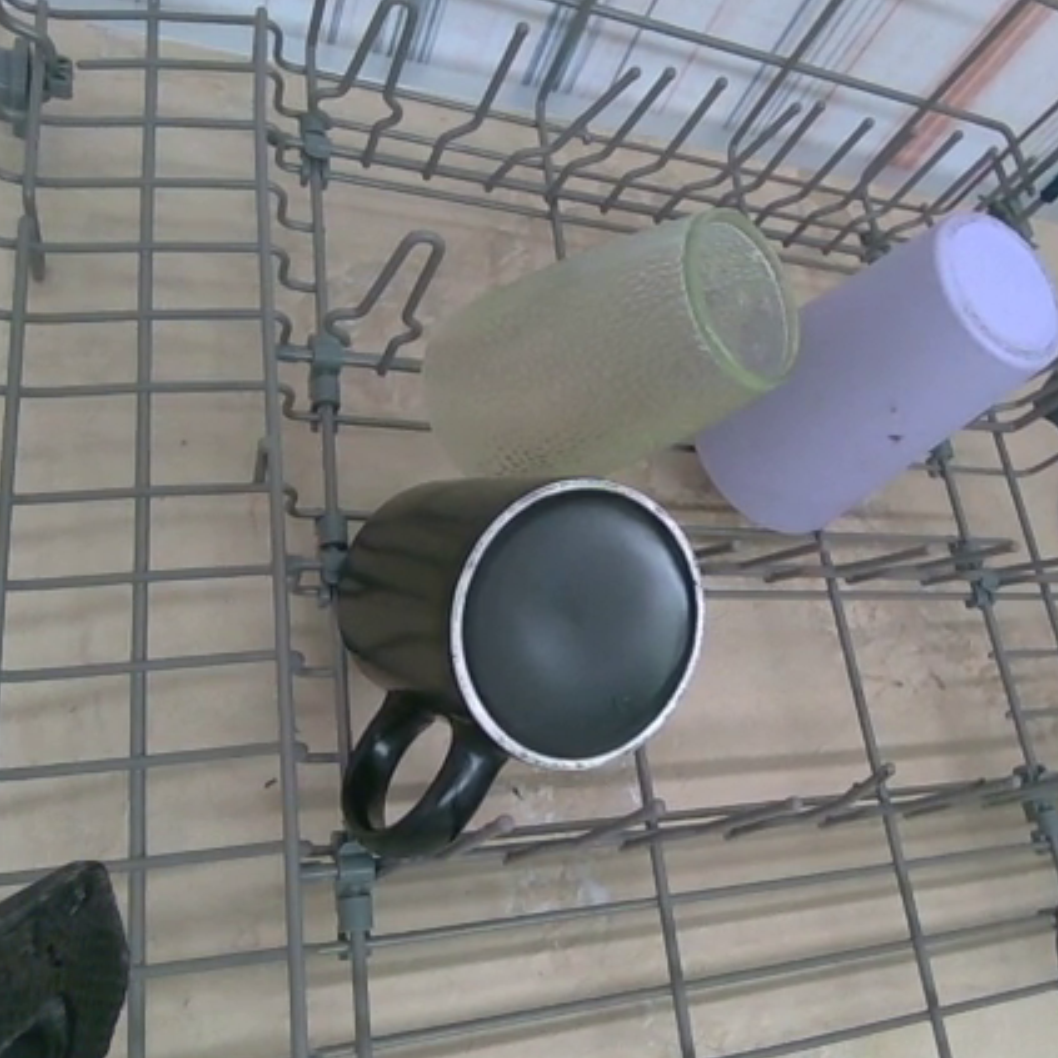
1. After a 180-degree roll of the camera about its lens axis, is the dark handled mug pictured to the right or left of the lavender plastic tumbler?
right
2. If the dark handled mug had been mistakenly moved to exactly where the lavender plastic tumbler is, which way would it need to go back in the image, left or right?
left
